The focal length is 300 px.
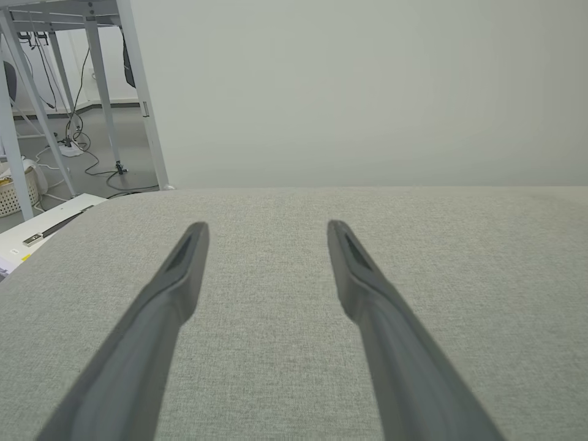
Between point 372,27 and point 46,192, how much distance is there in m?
1.39

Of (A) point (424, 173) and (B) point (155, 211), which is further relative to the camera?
(A) point (424, 173)

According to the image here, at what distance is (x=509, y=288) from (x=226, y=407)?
25.3 centimetres

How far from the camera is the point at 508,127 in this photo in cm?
61.2

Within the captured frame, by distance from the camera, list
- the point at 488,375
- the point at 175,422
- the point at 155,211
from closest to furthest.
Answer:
the point at 175,422, the point at 488,375, the point at 155,211

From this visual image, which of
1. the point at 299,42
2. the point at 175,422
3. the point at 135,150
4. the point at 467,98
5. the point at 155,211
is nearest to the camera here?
the point at 175,422

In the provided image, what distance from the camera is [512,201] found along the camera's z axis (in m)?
0.41

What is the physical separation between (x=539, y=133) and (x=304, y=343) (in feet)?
2.21

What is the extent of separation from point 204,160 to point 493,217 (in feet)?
1.57

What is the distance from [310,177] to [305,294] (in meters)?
0.39

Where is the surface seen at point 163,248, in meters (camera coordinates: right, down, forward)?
(-0.144, 0.032, 0.319)

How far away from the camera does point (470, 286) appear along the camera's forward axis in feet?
0.92

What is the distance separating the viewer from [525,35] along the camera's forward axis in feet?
1.72

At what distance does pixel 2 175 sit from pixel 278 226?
50.29 inches

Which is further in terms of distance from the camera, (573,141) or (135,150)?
(135,150)

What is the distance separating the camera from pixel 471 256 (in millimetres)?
315

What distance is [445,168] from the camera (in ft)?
2.11

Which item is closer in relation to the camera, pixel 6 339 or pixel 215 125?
pixel 6 339

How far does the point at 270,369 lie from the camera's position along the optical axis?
0.694 feet

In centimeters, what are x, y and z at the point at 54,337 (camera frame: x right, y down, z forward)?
(-19.9, 9.9, 22.4)

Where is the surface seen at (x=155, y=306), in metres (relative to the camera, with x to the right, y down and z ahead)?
(-0.034, 0.022, 0.072)

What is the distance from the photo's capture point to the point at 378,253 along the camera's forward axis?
0.32 m

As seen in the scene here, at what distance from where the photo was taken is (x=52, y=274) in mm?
290
